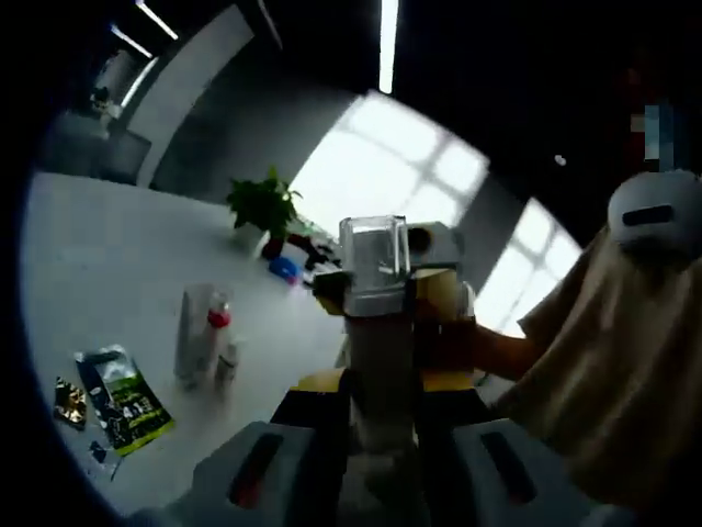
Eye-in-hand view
Estimate how far the surface at <468, 206> lies from the potted plant located at <263, 208> in the physical scene. Tell me briefly.
~2092mm
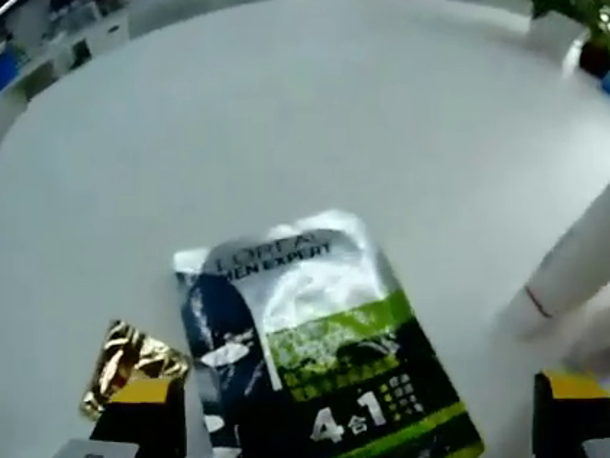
Estimate how far the surface at <261, 21> lies from the sachet located at <315, 363> in the physical scene. Tell me briefly.
~642mm
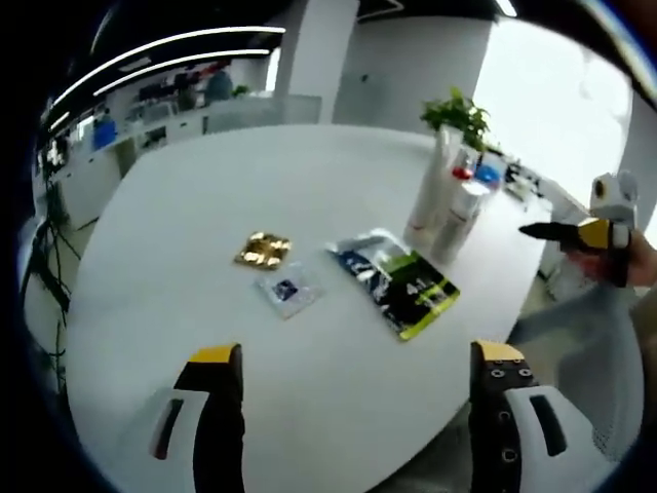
Estimate how far the green-and-black sachet pack located at <403, 283> lies from the gold foil packet located at <262, 249> in the physical scene. Tell me briefly.
~185mm
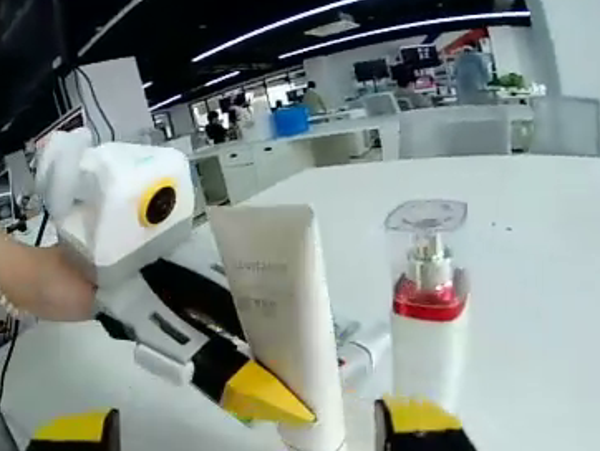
Estimate how far the surface at <262, 292> lies from the pump bottle located at <428, 304> in the physical scene. Tell me briefly.
~78mm
